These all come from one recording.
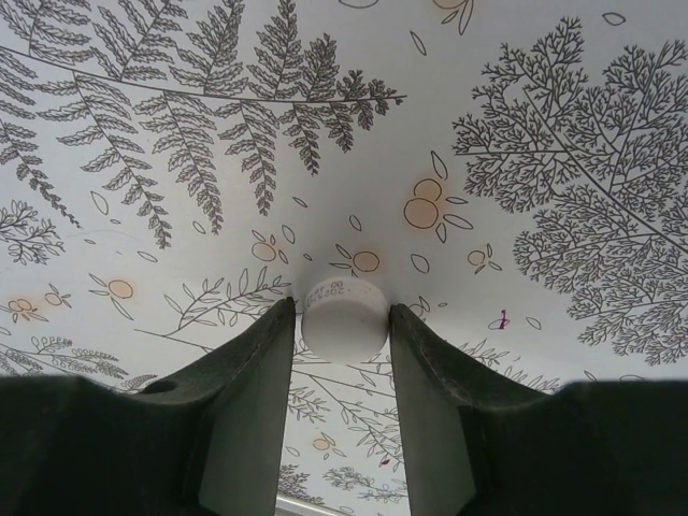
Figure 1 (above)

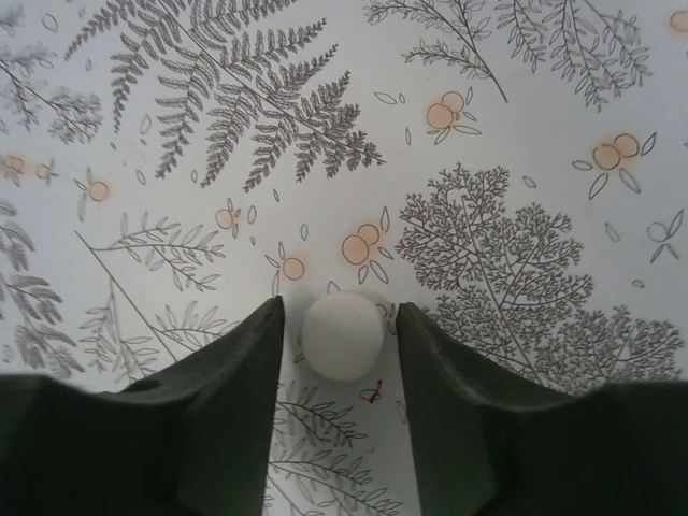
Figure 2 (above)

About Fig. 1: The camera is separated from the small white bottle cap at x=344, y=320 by 14 cm.
